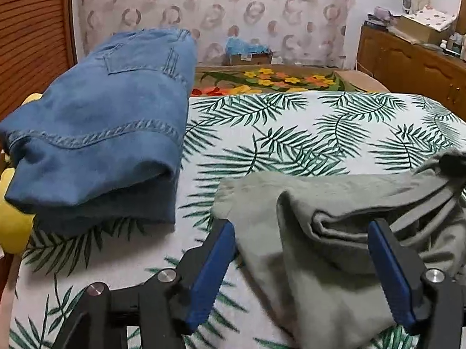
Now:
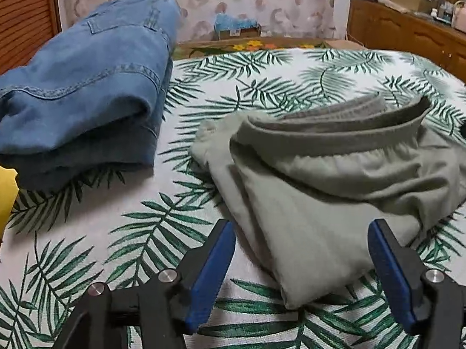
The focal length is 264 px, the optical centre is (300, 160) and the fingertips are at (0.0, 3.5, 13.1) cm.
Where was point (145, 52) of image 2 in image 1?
[165, 105]
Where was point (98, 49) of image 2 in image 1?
[116, 95]
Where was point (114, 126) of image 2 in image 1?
[136, 185]
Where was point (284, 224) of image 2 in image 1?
[303, 284]
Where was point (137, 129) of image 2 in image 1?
[158, 187]
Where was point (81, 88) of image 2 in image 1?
[101, 141]
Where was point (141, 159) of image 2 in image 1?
[162, 216]
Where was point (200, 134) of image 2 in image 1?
[220, 193]
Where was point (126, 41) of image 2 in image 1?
[145, 91]
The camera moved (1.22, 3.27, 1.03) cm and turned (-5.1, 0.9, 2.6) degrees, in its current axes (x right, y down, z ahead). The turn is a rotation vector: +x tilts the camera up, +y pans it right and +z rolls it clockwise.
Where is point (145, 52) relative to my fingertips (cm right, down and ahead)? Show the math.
In image 1: (165, 105)
Lens distortion: too large to triangulate
Depth by eye ≈ 17.8 cm
Right of the camera ≈ -12.8 cm
Down from the camera ≈ -9.0 cm
Offset = (right, down, depth) − fingertips = (-12.8, -9.0, 17.8) − (0.0, 3.5, 13.1) = (-12.8, -12.5, 4.7) cm
Between the fingers? no
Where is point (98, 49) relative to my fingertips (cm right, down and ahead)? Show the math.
In image 1: (116, 95)
Lens distortion: too large to triangulate
Depth by eye ≈ 16.3 cm
Right of the camera ≈ -17.5 cm
Down from the camera ≈ -9.6 cm
Offset = (right, down, depth) − fingertips = (-17.5, -9.6, 16.3) − (0.0, 3.5, 13.1) = (-17.5, -13.1, 3.2) cm
Between the fingers? no
